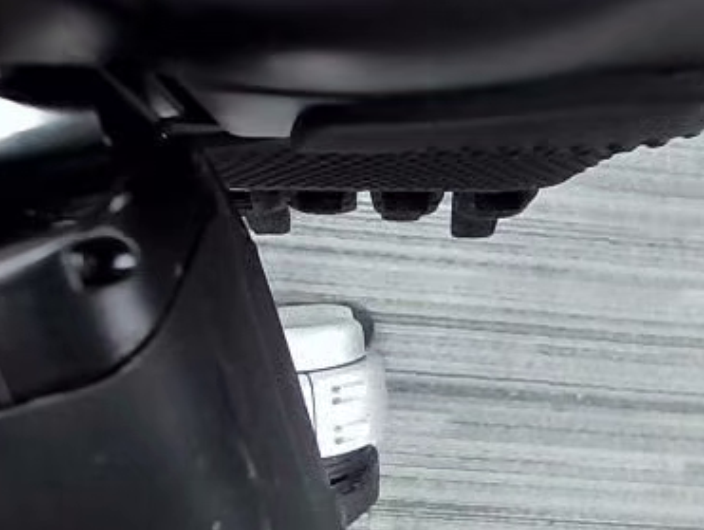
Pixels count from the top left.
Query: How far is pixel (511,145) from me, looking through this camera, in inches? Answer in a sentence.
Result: Pixel (511,145) sits 2.6 inches from the camera.
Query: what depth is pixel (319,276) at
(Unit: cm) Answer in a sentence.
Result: The camera is separated from pixel (319,276) by 59.1 centimetres.
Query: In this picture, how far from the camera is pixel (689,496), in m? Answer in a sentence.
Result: The camera is separated from pixel (689,496) by 0.571 metres.
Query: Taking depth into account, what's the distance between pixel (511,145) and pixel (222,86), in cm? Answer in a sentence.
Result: Pixel (511,145) and pixel (222,86) sit about 3.1 centimetres from each other.
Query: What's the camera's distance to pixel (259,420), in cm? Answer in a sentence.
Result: The distance between the lens and pixel (259,420) is 6.0 centimetres.
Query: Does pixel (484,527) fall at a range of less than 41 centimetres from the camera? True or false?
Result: false
